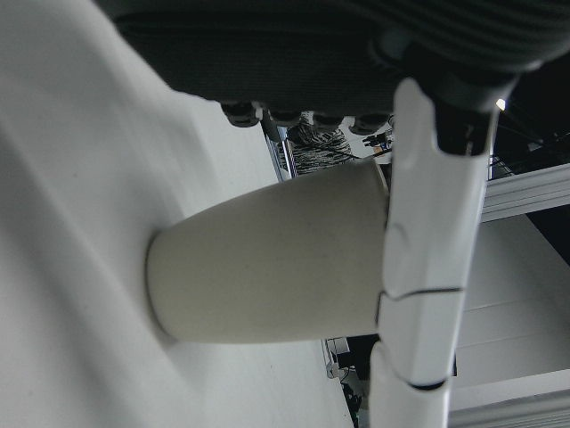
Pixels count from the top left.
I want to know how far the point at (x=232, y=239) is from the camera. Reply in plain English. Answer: Roughly 16.4 cm from the viewpoint.
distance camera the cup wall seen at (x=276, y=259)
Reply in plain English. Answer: About 15.5 cm.
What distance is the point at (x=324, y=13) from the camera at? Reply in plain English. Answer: Around 7.4 cm.
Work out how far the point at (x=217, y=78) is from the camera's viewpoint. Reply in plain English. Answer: 8.7 cm.
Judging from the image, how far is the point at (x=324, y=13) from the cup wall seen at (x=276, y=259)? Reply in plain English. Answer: Somewhere around 9.8 cm.
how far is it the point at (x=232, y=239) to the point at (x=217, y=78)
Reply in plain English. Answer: 8.6 cm or so.
